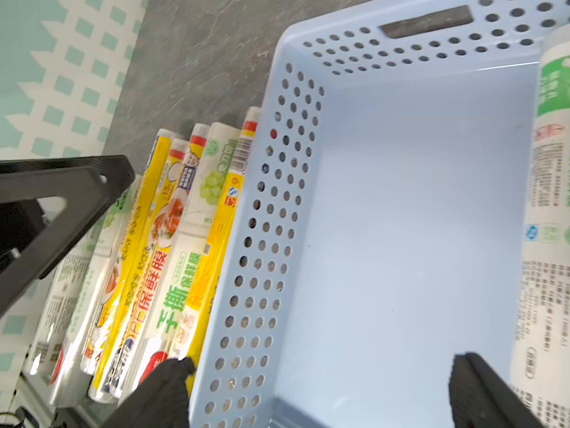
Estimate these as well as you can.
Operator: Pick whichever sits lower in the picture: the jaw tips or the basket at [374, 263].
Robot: The jaw tips.
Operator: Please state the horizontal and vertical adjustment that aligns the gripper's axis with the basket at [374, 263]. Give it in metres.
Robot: Right 0.047 metres, then down 0.113 metres.
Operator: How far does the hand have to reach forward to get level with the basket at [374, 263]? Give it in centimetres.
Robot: 18.4 centimetres.
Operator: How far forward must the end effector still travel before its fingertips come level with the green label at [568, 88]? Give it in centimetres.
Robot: 14.8 centimetres.
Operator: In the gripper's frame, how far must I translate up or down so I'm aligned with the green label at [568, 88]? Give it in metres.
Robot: Up 0.033 metres.
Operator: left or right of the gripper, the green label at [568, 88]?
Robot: Right.
